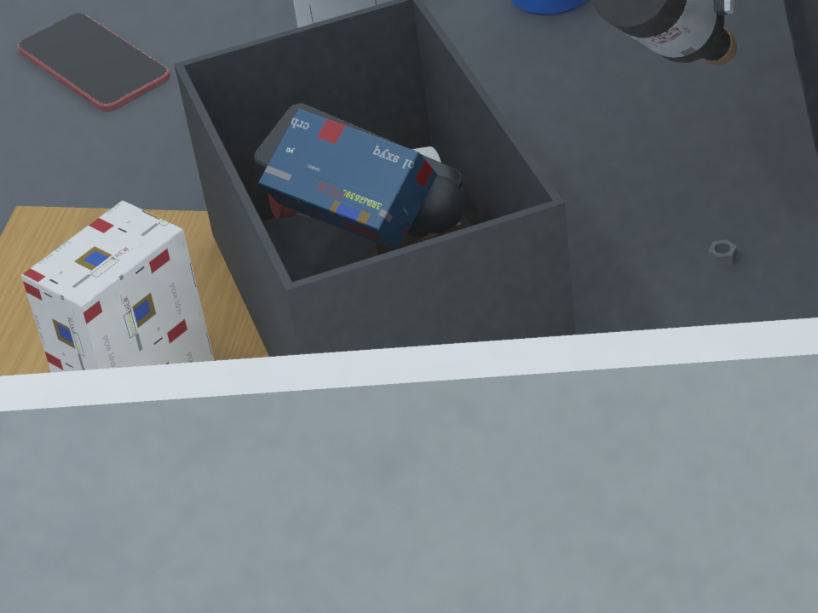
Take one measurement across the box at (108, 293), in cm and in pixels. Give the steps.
True size ≈ 11.6 cm
Opposite edges: (32, 312), (193, 274)
Size in pixels = sqrt((193 - 32)^2 + (312 - 274)^2) = 165 px
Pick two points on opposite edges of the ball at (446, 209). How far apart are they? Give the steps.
True size ≈ 3.0 cm
Opposite edges: (425, 199), (461, 217)
Size in pixels = sqrt((461 - 425)^2 + (217 - 199)^2) = 40 px
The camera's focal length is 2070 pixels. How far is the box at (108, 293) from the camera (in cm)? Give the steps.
Depth = focal length * true size / size in pixels = 2070 * 11.6 / 165 = 145.5 cm
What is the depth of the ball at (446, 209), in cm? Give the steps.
Depth = focal length * true size / size in pixels = 2070 * 3.0 / 40 = 155.2 cm
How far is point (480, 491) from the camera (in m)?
0.810
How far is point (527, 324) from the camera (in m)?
1.460
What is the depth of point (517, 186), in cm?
148.6
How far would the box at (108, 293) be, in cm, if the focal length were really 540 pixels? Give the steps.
Depth = focal length * true size / size in pixels = 540 * 11.6 / 165 = 38.0 cm
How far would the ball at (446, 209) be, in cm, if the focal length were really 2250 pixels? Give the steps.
Depth = focal length * true size / size in pixels = 2250 * 3.0 / 40 = 168.8 cm
